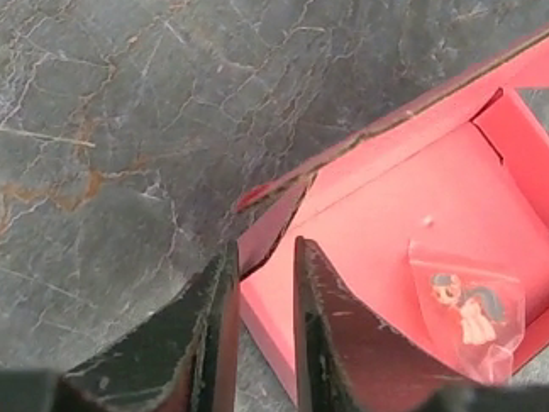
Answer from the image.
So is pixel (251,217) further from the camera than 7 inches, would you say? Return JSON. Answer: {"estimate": true}
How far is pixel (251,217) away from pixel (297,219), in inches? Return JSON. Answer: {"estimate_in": 0.6}
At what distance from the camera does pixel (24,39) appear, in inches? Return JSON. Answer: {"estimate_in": 8.3}
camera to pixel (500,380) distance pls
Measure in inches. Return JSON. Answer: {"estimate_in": 8.7}
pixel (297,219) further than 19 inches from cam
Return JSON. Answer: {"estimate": false}
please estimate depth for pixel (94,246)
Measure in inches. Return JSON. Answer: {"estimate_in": 8.3}
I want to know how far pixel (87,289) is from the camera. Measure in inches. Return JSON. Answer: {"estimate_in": 8.2}
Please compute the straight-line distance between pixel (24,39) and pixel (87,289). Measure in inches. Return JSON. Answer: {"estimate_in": 3.2}
